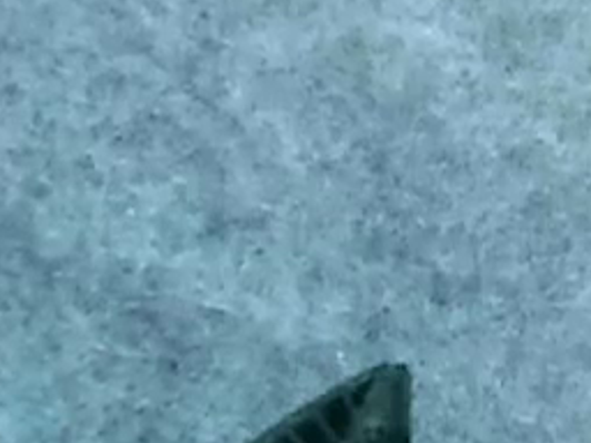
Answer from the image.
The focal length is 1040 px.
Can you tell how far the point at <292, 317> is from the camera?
About 14.1cm.
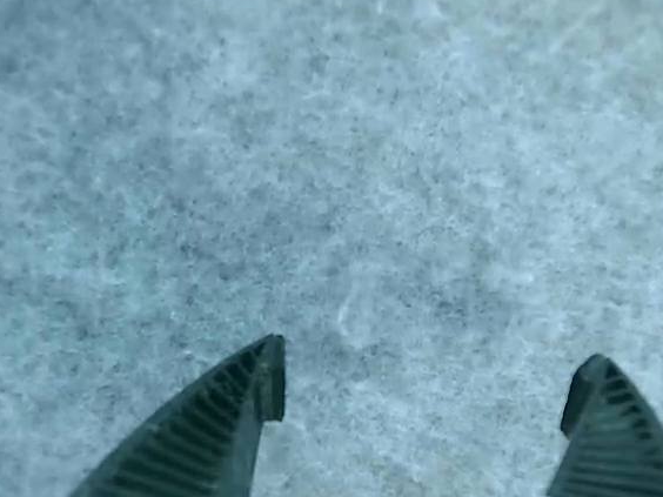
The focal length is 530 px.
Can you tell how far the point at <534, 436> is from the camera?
About 13.6cm.
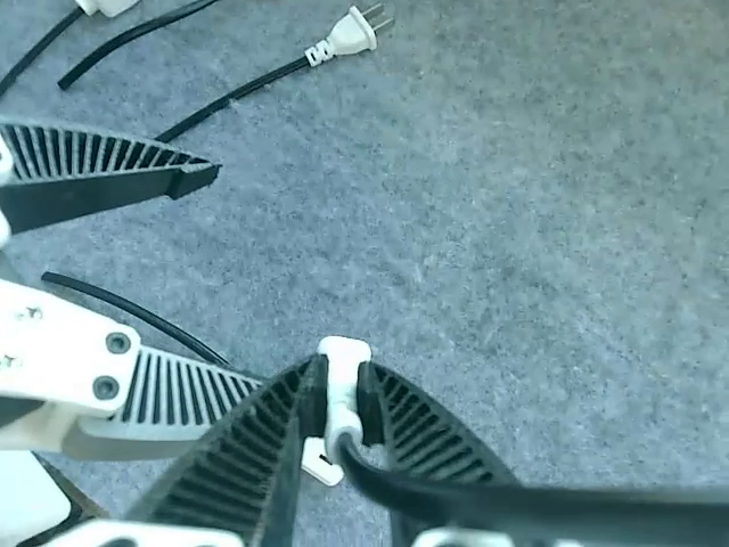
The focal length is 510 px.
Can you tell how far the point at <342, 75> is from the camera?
About 25.4cm.
